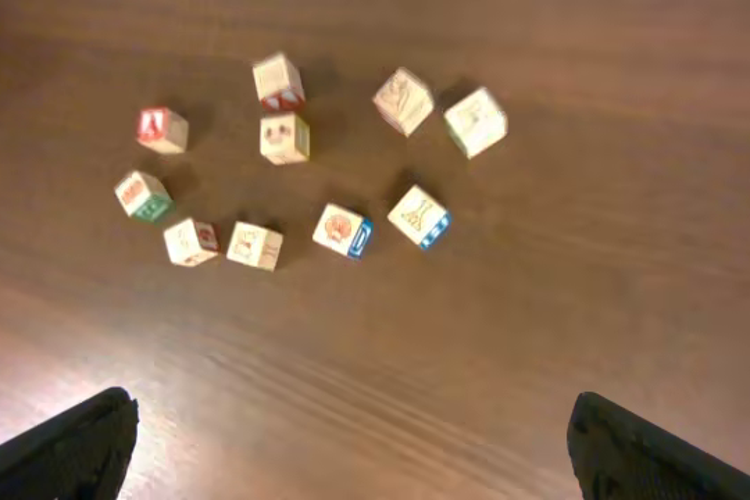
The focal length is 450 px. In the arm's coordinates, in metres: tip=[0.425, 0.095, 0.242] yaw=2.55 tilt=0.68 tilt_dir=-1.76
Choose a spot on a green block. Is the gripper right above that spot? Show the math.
Green block: at (157, 206)
Spot straight below the gripper: (455, 357)
Offset right in the image ≈ -0.272 m
Offset up in the image ≈ 0.135 m
Image right, in the arm's axes = (cos(yaw), sin(yaw)) = (cos(2.55), sin(2.55)) = (-0.830, 0.558)
Image up, in the arm's axes = (-sin(yaw), cos(yaw)) = (-0.558, -0.830)
Move = offset right × image right + offset up × image up = -0.272 × (-0.830, 0.558) + 0.135 × (-0.558, -0.830) = (0.150, -0.264) m
Target = tip + move = (0.425, 0.095) + (0.150, -0.264) = (0.575, -0.169) m
Length of the move = √(0.150² + (-0.264)²) = 0.304 m
Lined up (within 0.02 m)? 0.304 ≥ 0.02, so no
